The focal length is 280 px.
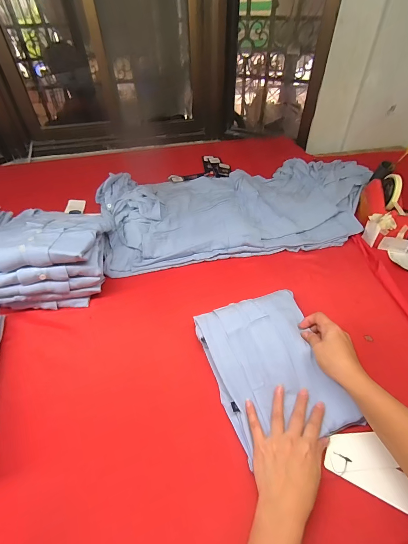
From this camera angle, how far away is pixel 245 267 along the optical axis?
0.648m

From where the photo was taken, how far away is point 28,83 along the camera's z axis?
3.973 ft

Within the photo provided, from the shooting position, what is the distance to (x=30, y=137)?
1.210 meters

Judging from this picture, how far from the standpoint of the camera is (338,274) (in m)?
0.633

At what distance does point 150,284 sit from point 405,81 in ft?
3.664

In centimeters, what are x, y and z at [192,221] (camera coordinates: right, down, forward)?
(-3.1, -13.2, 73.1)

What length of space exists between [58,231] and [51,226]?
32 millimetres

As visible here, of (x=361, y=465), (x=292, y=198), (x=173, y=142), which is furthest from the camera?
(x=173, y=142)

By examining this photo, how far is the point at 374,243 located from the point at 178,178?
1.920 ft

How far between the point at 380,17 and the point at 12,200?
122.2 cm

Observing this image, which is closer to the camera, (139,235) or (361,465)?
(361,465)

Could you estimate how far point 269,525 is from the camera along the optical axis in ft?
1.039

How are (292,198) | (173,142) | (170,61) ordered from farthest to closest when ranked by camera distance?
(173,142) > (170,61) > (292,198)

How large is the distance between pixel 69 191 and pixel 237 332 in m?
0.814

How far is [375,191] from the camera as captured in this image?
2.394ft

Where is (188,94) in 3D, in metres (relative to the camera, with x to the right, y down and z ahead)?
(-0.068, -0.772, 1.217)

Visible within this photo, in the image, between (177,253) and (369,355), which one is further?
(177,253)

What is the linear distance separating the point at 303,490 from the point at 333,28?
1.221 meters

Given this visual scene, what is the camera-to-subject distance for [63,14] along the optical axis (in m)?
1.209

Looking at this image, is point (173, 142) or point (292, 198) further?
point (173, 142)

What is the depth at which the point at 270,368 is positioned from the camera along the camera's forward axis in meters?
0.454

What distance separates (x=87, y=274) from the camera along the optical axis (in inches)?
20.91

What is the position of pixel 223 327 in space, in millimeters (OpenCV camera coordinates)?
(34, 96, 483)
